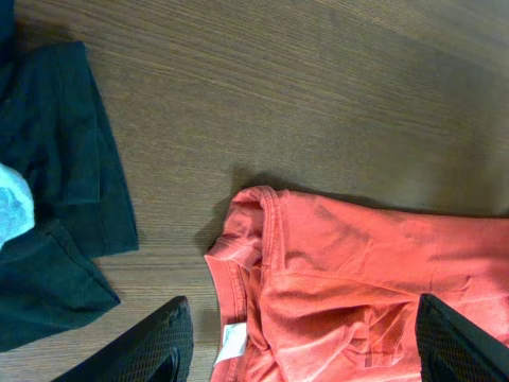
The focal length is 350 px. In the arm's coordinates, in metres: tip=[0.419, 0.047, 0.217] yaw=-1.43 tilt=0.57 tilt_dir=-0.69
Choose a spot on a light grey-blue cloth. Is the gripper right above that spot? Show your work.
Light grey-blue cloth: pixel (0, 205)
Where the gripper would land: (194, 209)
Gap right in the image ≈ -0.117 m
Gap up in the image ≈ 0.015 m
Image right, in the arm's axes = (cos(yaw), sin(yaw)) = (cos(-1.43), sin(-1.43)) = (0.140, -0.990)
Image up, in the arm's axes = (-sin(yaw), cos(yaw)) = (0.990, 0.140)
Move = gap right · image right + gap up · image up = -0.117 · (0.140, -0.990) + 0.015 · (0.990, 0.140) = (-0.002, 0.118) m
Goal = tip + move = (0.419, 0.047) + (-0.002, 0.118) = (0.417, 0.165) m
Distance to move = √((-0.002)² + 0.118²) = 0.118 m
Lined up (within 0.02 m)? 0.118 ≥ 0.02, so no
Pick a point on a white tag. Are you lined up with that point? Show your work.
White tag: pixel (233, 348)
Where the gripper would land: (194, 209)
Gap right in the image ≈ 0.031 m
Gap up in the image ≈ -0.130 m
Image right, in the arm's axes = (cos(yaw), sin(yaw)) = (cos(-1.43), sin(-1.43)) = (0.140, -0.990)
Image up, in the arm's axes = (-sin(yaw), cos(yaw)) = (0.990, 0.140)
Move = gap right · image right + gap up · image up = 0.031 · (0.140, -0.990) + (-0.130) · (0.990, 0.140) = (-0.124, -0.049) m
Goal = tip + move = (0.419, 0.047) + (-0.124, -0.049) = (0.295, -0.002) m
Distance to move = √((-0.124)² + (-0.049)²) = 0.133 m
Lined up (within 0.02 m)? 0.133 ≥ 0.02, so no
